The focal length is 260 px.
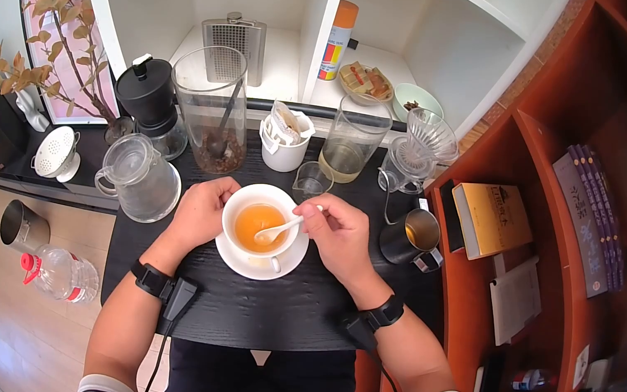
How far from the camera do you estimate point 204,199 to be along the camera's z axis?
33.3cm

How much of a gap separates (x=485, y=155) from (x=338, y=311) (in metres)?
0.48

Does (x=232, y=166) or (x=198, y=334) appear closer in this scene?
(x=198, y=334)

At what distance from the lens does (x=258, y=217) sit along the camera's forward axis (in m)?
0.35

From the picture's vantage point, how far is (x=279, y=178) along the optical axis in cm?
46.6

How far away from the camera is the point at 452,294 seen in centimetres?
50.6

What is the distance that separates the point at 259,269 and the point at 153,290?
157mm

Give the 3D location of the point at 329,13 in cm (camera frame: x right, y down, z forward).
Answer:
(2.7, -25.2, 28.6)

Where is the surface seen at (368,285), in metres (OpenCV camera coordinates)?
(0.074, 0.118, 0.316)

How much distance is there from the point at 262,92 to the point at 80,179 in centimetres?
85.4

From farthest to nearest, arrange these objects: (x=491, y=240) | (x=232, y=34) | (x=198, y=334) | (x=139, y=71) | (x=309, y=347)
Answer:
(x=491, y=240) > (x=232, y=34) > (x=309, y=347) > (x=198, y=334) > (x=139, y=71)

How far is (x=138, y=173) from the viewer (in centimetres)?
28.4

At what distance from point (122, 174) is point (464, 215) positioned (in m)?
0.67

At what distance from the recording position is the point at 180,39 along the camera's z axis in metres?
0.53

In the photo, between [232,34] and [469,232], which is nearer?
[232,34]

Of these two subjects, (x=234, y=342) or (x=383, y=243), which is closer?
(x=234, y=342)

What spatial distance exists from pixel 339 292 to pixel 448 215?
0.36m

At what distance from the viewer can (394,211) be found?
1.542 feet

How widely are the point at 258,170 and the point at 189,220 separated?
6.78 inches

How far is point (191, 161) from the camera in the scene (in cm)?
42.6

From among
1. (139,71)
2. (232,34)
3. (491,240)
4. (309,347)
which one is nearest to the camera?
(139,71)

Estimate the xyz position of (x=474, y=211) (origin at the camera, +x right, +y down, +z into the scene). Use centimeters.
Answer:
(37.1, 3.9, 49.9)

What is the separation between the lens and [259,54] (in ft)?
1.42
